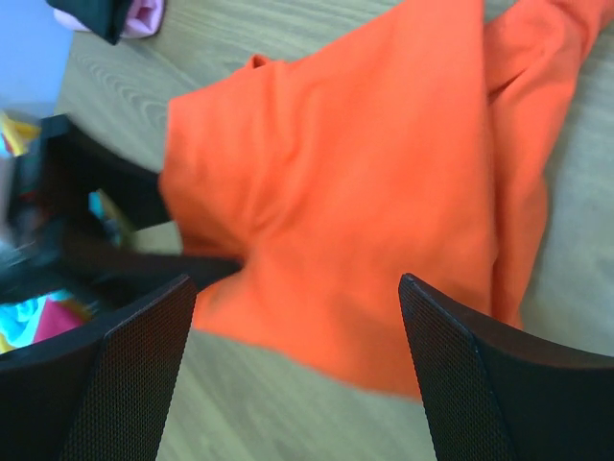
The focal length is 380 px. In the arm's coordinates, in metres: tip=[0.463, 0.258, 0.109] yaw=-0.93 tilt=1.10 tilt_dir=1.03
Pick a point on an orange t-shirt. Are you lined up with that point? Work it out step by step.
Orange t-shirt: at (365, 192)
Where the gripper would land if lowered vertically: (369, 278)
Error right in the image ≈ -0.001 m
Error up in the image ≈ 0.046 m
Image right, in the arm's axes = (cos(yaw), sin(yaw)) = (cos(-0.93), sin(-0.93)) = (0.598, -0.802)
Image up, in the arm's axes = (-sin(yaw), cos(yaw)) = (0.802, 0.598)
Move = error right * image right + error up * image up = -0.001 * (0.598, -0.802) + 0.046 * (0.802, 0.598) = (0.036, 0.028) m
New position = tip + move = (0.463, 0.258) + (0.036, 0.028) = (0.499, 0.286) m
Distance to move = sqrt(0.036^2 + 0.028^2) = 0.046 m
Lined up (within 0.02 m)? 0.046 >= 0.02, so no
